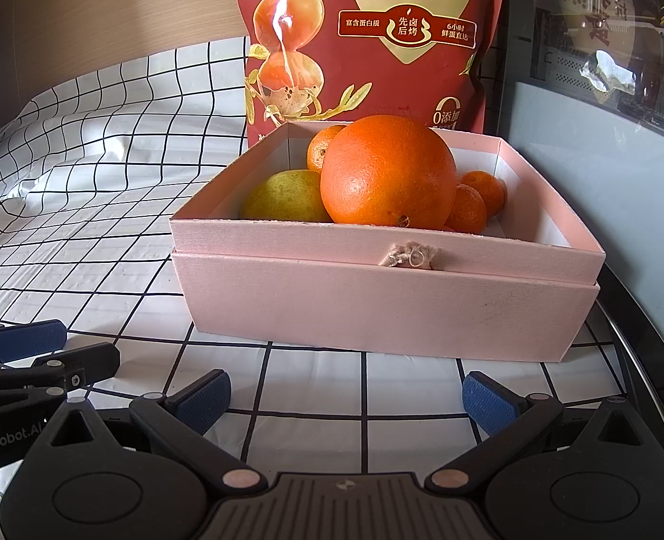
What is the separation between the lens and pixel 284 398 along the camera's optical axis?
0.487ft

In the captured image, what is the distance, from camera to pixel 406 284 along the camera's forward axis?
0.14m

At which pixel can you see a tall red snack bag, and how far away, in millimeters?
(370, 47), 259 millimeters

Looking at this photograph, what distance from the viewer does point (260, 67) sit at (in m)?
0.32

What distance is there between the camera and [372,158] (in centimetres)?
15.4

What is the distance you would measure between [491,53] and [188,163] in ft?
1.15

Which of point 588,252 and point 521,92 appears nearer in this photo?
point 588,252

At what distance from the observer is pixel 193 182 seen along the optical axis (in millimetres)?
372

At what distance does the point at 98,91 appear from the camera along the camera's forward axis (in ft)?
1.28

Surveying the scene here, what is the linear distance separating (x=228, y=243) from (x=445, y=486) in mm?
123

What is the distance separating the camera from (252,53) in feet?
1.06

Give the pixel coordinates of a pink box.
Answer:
(389, 298)

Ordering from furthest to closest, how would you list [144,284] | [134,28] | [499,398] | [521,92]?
[134,28]
[521,92]
[144,284]
[499,398]

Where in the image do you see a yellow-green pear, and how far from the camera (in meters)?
(285, 196), 0.192 meters

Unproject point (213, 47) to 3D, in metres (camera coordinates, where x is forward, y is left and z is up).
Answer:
(0.361, 0.149, 0.278)

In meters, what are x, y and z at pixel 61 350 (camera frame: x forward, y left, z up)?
(0.166, 0.167, -0.046)

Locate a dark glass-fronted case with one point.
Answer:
(627, 112)

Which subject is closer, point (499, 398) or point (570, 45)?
point (499, 398)

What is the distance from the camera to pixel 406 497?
0.05m

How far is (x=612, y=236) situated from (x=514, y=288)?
0.09 metres

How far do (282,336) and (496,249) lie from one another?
107mm
